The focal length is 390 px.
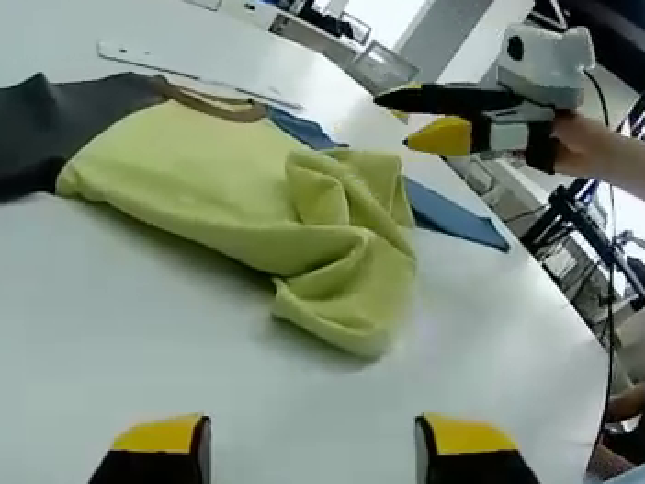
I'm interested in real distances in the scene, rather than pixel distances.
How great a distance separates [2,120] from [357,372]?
0.910ft

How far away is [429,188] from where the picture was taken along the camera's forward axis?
0.574 metres

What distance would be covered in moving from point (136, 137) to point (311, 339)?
0.607 ft

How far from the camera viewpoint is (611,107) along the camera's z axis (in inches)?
141.37

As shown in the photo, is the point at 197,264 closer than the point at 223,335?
No

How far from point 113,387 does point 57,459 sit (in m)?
0.038

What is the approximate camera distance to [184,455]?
0.259 ft

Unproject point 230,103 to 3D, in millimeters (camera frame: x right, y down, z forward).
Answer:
(-99, -150, 395)

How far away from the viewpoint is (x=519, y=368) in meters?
0.313

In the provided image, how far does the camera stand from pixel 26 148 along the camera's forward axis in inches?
6.97

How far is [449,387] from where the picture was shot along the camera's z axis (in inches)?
9.44

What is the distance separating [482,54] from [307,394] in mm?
4768

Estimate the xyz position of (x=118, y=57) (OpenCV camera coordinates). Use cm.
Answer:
(-21.7, -20.1, 34.2)

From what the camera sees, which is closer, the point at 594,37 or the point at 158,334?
the point at 158,334

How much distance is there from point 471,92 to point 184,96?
0.261m

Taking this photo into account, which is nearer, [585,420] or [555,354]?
[585,420]

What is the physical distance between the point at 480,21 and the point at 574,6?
1271 millimetres

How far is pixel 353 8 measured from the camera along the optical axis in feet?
17.944

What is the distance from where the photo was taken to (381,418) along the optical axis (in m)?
0.188

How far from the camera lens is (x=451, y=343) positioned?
0.924 ft

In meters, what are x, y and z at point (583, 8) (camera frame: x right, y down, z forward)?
(2.962, -2.652, 3.023)

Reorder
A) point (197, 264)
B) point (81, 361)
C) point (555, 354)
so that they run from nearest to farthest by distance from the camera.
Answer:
point (81, 361)
point (197, 264)
point (555, 354)

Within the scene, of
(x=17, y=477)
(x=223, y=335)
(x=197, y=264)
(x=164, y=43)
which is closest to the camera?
(x=17, y=477)
